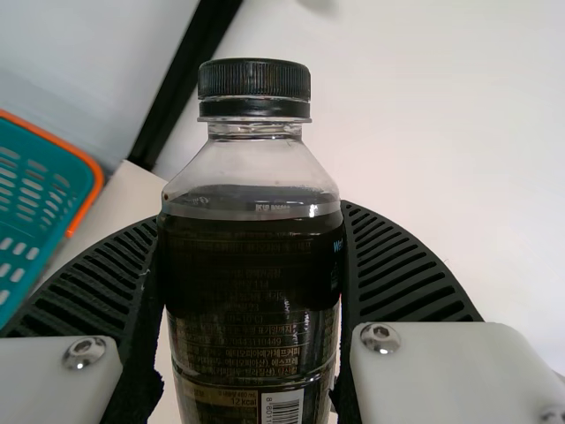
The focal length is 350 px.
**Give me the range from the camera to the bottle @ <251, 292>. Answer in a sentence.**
The camera sees the bottle @ <251, 292> at a depth of 9.4 centimetres.

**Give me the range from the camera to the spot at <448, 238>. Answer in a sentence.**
The camera sees the spot at <448, 238> at a depth of 62.7 centimetres.

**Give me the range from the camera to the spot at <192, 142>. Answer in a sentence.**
The camera sees the spot at <192, 142> at a depth of 53.8 centimetres.

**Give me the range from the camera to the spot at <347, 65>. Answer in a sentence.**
The camera sees the spot at <347, 65> at a depth of 43.2 centimetres.

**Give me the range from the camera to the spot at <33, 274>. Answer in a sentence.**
The camera sees the spot at <33, 274> at a depth of 30.8 centimetres.

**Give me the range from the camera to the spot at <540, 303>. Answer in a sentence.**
The camera sees the spot at <540, 303> at a depth of 72.9 centimetres.

